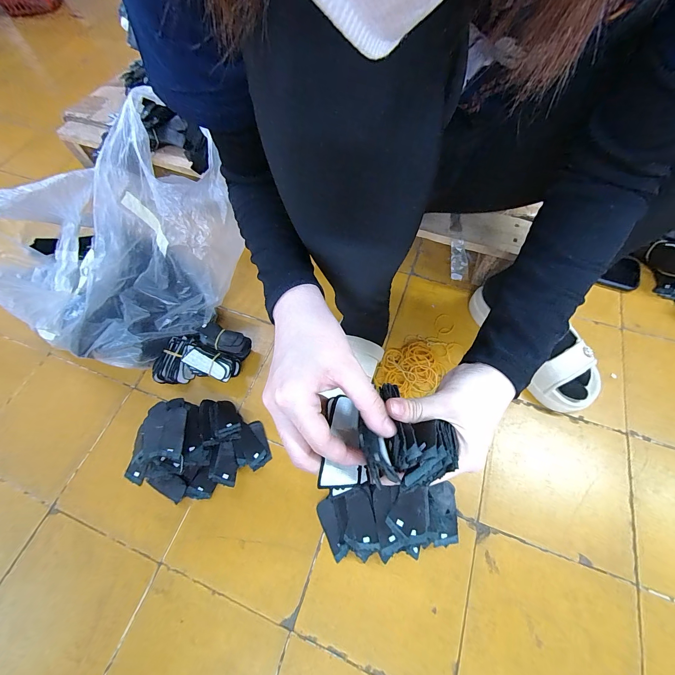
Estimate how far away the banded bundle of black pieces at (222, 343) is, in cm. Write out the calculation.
Endpoints: (200, 331), (250, 351)
Physical span ≈ 9.7 cm
Apparent span = sqrt((250 - 200)^2 + (351 - 331)^2) = 54 px
Focal length ≈ 310 px
Depth = focal length * physical span / apparent span = 310 * 9.7 / 54 = 55.7 cm
